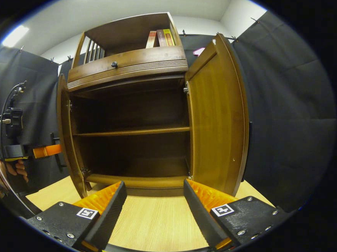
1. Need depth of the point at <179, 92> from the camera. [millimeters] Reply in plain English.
From the viewpoint of this photo, the point at <179, 92> is 888 mm away.
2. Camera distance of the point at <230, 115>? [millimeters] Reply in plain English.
The point at <230, 115> has a depth from the camera of 199 mm.
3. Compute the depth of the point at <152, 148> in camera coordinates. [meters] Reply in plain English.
In this image, the depth of the point at <152, 148> is roughly 0.935 m.
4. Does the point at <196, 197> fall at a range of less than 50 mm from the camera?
no
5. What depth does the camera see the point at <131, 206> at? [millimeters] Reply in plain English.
The range from the camera to the point at <131, 206> is 458 mm.
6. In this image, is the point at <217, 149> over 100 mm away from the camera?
yes
